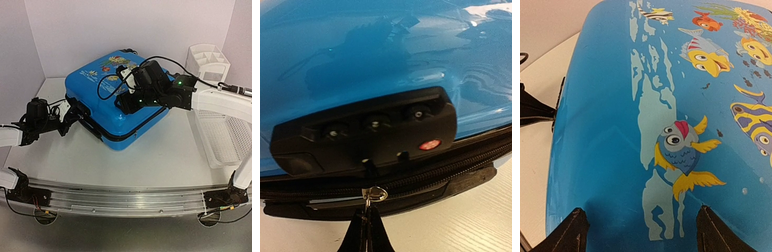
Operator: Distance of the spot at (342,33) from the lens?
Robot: 55 millimetres
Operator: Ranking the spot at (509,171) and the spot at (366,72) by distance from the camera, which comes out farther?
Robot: the spot at (509,171)
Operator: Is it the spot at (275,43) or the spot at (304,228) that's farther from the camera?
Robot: the spot at (304,228)
